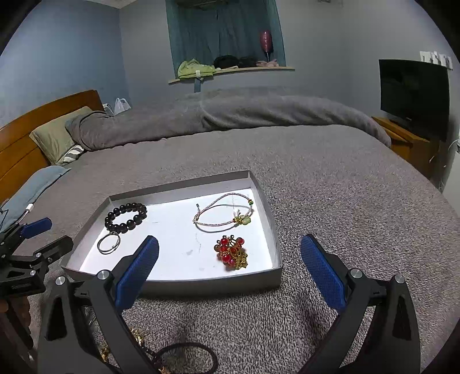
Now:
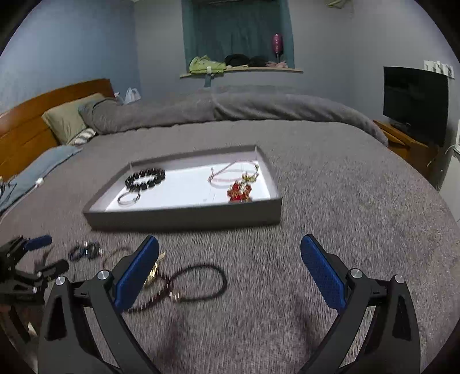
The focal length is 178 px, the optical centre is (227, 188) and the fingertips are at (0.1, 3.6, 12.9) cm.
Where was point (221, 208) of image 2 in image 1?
[209, 281]
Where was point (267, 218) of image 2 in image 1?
[264, 285]
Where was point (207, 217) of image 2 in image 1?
[190, 289]
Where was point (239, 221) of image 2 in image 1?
[230, 290]
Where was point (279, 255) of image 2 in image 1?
[277, 332]
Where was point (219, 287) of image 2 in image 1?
[209, 365]
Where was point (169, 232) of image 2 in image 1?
[150, 298]
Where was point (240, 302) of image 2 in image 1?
out of view
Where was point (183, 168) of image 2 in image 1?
[168, 201]
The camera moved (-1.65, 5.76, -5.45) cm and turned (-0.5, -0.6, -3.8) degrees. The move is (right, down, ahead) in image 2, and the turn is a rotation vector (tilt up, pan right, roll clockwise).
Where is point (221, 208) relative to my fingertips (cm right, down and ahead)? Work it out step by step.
In image 1: (209, 281)
Lens distortion: too large to triangulate
Estimated depth ≈ 19.3 cm
Right of the camera = (x - centre x) × depth / focal length = (221 - 227) × 19.3 / 178 = -0.7 cm
Down from the camera = (y - centre y) × depth / focal length = (208 - 188) × 19.3 / 178 = 2.2 cm
Offset = (right, down, depth) - fingertips = (-0.7, 2.2, 19.3) - (0.1, 3.6, 12.9) = (-0.8, -1.4, 6.4) cm
Between the fingers? no
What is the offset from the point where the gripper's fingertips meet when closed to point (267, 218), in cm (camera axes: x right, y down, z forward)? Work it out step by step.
In image 1: (264, 285)
Lens distortion: too large to triangulate
Estimated depth ≈ 20.1 cm
Right of the camera ≈ 4.7 cm
Down from the camera ≈ 3.5 cm
Offset = (right, down, depth) - fingertips = (4.7, 3.5, 20.1) - (0.1, 3.6, 12.9) = (4.6, -0.1, 7.2) cm
Between the fingers? no
